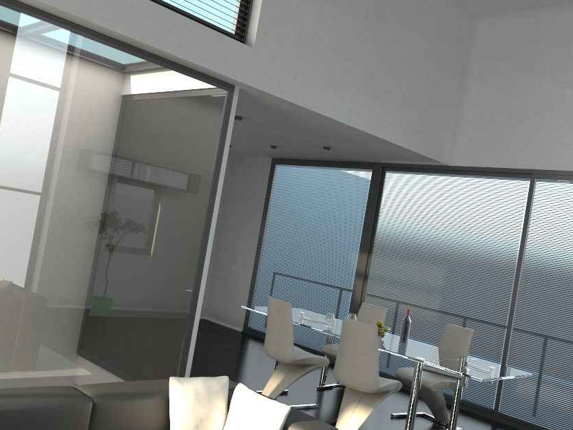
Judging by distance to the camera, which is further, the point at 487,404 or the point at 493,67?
the point at 493,67

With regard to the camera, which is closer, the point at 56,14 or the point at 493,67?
the point at 56,14

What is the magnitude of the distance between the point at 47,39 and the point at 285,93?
206 cm

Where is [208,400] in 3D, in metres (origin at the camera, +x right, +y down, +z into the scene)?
(-0.40, 0.95, 3.12)

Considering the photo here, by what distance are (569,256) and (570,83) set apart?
1820mm

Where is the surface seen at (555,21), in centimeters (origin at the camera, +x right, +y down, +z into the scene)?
(290, -210, 674)

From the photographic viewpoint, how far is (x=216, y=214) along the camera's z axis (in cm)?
504

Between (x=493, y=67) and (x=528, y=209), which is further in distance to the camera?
(x=493, y=67)

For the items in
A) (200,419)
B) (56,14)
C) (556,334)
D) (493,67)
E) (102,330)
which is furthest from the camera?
(493,67)

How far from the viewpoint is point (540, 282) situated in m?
6.45

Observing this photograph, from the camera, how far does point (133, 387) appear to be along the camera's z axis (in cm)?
304

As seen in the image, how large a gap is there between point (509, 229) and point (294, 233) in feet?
10.3

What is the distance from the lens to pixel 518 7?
273 inches

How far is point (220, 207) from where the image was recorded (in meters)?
9.94

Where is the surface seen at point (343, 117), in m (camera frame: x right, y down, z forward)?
(0.54, -0.93, 5.85)

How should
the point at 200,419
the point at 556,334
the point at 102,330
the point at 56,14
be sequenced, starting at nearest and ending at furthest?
the point at 200,419 < the point at 56,14 < the point at 102,330 < the point at 556,334

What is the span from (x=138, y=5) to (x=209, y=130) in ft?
3.70

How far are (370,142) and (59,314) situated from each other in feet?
12.5

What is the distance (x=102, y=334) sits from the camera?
439cm

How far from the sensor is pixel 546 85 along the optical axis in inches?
264

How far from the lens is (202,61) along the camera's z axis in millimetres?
4599

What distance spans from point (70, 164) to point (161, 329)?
1.49 meters

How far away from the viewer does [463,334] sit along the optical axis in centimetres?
603
